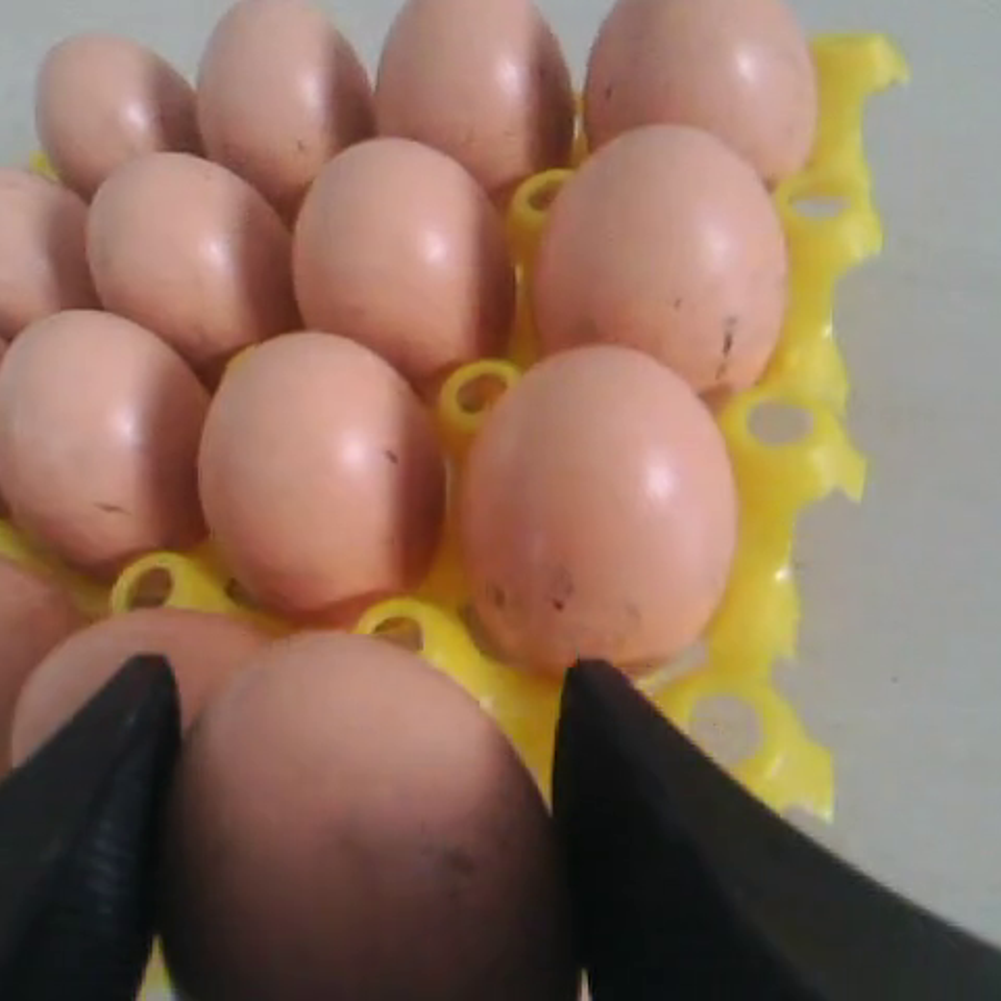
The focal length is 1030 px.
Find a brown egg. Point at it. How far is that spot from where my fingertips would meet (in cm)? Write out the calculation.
Where the fingertips would meet: pixel (371, 730), depth ≈ 12.0 cm
Brown egg: pixel (99, 407), depth ≈ 18.7 cm
Ahead = object depth - fingertip depth = 18.7 - 12.0 = 6.7 cm
Right of the fingertips ≈ -5.0 cm
Down from the fingertips ≈ -4.1 cm
Straight-line distance = √(ahead² + right² + down²) = √(6.7² + (-5.0)² + (-4.1)²) = 9.3 cm
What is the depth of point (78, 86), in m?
0.25
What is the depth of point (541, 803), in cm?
10.6
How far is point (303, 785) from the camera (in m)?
0.09
